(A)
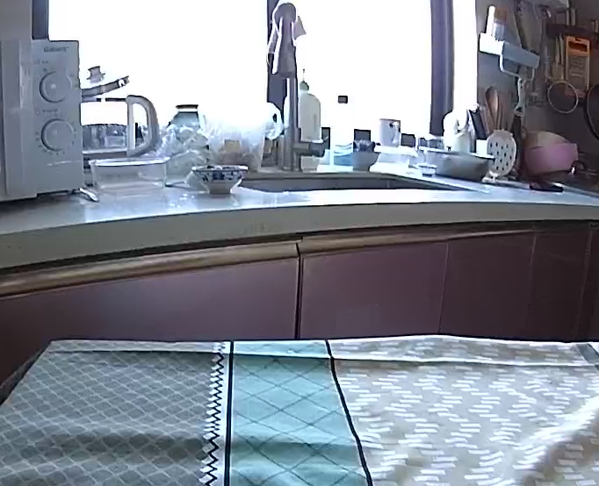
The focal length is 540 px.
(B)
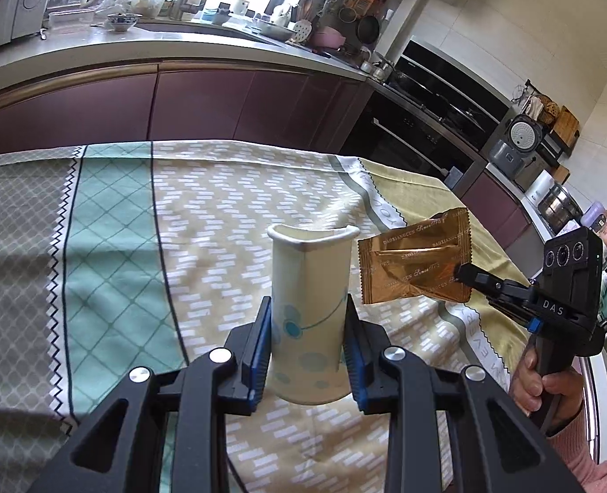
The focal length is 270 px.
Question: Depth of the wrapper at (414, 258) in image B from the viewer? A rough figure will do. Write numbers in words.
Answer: two hundred twenty-two millimetres

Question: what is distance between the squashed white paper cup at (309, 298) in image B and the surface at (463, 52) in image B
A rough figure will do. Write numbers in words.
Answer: two thousand two hundred fifty-four millimetres

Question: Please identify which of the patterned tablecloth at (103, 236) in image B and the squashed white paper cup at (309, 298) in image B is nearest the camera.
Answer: the squashed white paper cup

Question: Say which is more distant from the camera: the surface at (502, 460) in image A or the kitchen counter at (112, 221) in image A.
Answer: the kitchen counter at (112, 221) in image A

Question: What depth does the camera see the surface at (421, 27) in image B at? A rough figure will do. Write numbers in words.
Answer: one thousand four hundred twenty-two millimetres

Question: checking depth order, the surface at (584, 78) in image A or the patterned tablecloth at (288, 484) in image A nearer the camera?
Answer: the patterned tablecloth at (288, 484) in image A

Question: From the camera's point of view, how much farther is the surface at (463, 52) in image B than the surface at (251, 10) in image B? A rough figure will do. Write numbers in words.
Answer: two hundred forty-three millimetres

